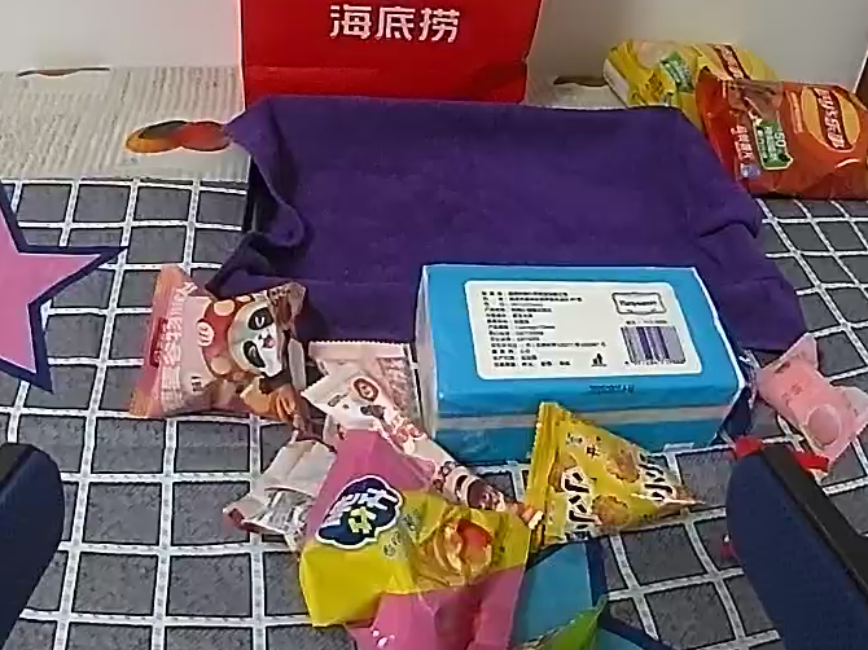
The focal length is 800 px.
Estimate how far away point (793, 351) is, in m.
0.436
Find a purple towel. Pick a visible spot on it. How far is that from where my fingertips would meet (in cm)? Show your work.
Where the fingertips would meet: pixel (394, 431), depth ≈ 13.1 cm
Purple towel: pixel (378, 192), depth ≈ 55.5 cm
Forward = object depth - fingertip depth = 55.5 - 13.1 = 42.4 cm
Right of the fingertips ≈ -1.2 cm
Down from the fingertips ≈ -5.7 cm
Total distance = sqrt(forward^2 + right^2 + down^2) = sqrt(42.4^2 + (-1.2)^2 + (-5.7)^2) = 42.8 cm
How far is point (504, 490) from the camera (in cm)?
36.9
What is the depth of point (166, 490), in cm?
35.5
